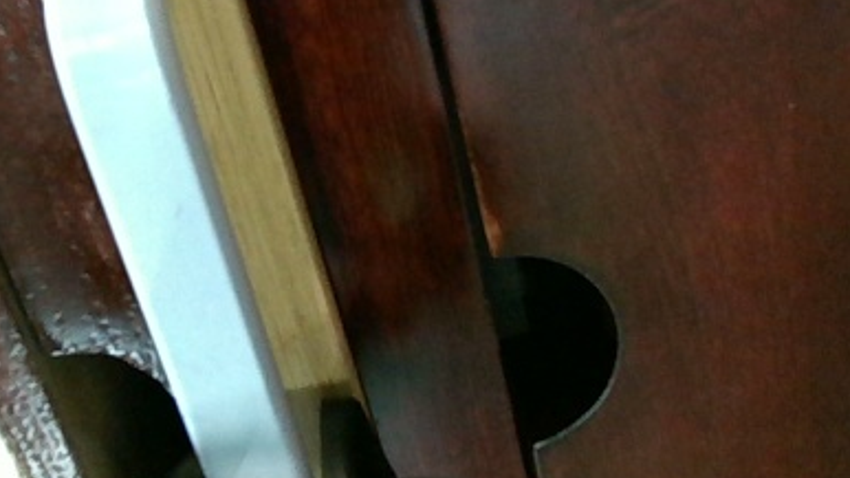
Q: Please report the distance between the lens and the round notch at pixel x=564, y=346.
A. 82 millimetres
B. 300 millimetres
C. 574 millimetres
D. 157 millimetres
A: D
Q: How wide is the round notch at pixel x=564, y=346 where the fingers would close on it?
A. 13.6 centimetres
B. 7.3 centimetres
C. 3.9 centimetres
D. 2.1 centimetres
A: D
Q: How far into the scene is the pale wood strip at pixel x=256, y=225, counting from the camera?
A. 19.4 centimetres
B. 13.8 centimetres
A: B
